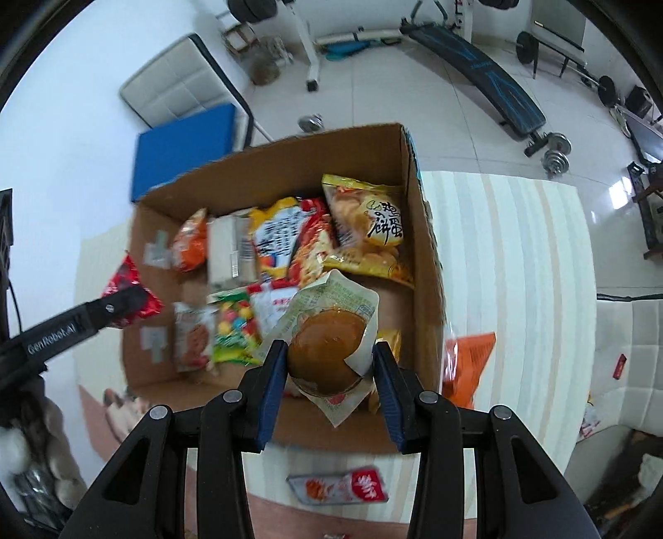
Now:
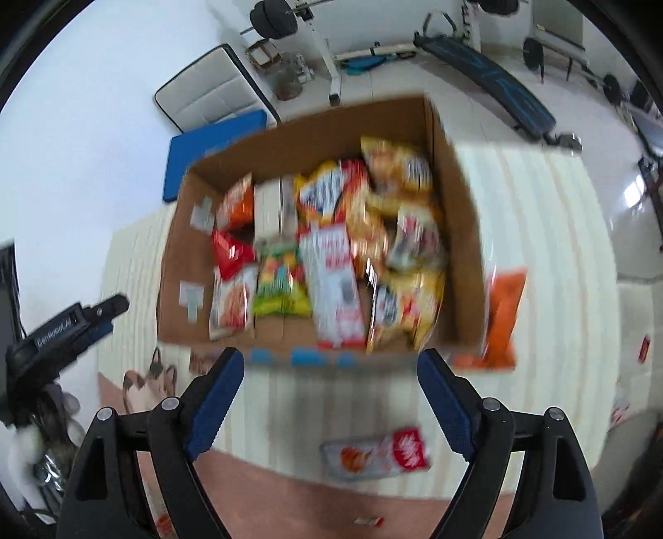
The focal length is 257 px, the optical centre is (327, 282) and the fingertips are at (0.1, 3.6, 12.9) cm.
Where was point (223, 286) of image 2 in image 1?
[185, 322]
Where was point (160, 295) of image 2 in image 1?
[123, 341]
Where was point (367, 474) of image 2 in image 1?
[331, 501]
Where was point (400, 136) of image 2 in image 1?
[370, 171]
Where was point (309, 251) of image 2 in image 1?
[262, 308]
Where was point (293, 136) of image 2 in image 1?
[250, 167]
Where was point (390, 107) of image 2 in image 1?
[359, 137]
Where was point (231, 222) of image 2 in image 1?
[186, 261]
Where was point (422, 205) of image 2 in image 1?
[387, 264]
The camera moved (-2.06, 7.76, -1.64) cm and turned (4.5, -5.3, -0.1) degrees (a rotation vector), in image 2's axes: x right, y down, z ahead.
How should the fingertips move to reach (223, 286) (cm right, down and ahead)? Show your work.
Same point in image 1: (185, 322)
Lens distortion: too large to triangulate
Depth by eye ≈ 32.4 cm
Right of the camera ≈ -13.9 cm
Down from the camera ≈ 0.6 cm
Offset = (right, down, depth) − fingertips = (-13.9, 0.6, 32.4) − (0.1, 3.6, 12.9) = (-14.0, -3.0, 19.5) cm
Would closing now pinch that exact spot? no
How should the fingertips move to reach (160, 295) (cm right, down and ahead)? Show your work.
Same point in image 1: (123, 341)
Lens distortion: too large to triangulate
Depth by eye ≈ 27.4 cm
Right of the camera ≈ -21.0 cm
Down from the camera ≈ 1.7 cm
Offset = (right, down, depth) − fingertips = (-21.0, 1.7, 27.4) − (0.1, 3.6, 12.9) = (-21.1, -1.9, 14.5) cm
Would closing now pinch that exact spot? no
